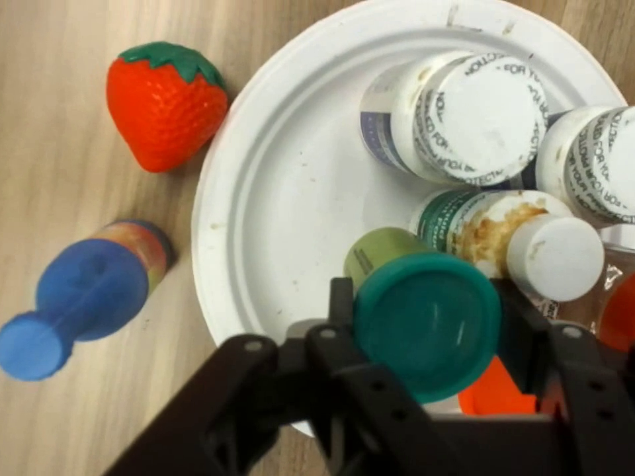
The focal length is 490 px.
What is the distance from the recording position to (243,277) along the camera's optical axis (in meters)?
0.22

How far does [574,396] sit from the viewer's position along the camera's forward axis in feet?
0.30

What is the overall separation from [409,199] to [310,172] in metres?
0.05

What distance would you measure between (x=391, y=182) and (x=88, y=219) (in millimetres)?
140

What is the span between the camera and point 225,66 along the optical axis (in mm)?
216

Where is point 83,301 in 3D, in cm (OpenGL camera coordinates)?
(-6.8, -1.8, -14.3)

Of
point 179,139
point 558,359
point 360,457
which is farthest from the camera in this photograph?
point 179,139

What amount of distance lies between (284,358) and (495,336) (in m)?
0.07

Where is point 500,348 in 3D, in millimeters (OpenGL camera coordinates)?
(58, -35, -152)

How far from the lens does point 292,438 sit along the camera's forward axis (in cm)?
25.6

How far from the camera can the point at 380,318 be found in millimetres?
155

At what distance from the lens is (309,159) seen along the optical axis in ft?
0.74

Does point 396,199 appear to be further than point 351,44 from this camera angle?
Yes

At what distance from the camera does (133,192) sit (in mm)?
223

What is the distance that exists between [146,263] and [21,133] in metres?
0.09

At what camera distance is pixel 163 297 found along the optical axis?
0.23 metres

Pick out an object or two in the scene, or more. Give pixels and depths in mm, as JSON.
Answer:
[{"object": "small white-capped bottle", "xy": [553, 258], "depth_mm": 146}, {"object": "strawberry", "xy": [167, 106], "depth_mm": 177}, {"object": "teal lid", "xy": [426, 330], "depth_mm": 157}]

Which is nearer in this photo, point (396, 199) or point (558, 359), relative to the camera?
point (558, 359)
